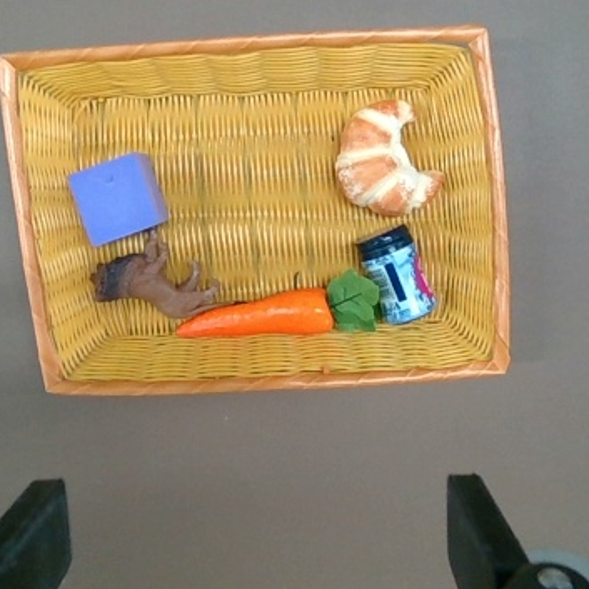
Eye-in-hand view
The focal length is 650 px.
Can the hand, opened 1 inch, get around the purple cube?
No
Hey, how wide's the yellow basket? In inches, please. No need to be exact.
Around 15 inches across.
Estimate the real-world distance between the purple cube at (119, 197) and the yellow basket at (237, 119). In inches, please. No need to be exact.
Approximately 5 inches.
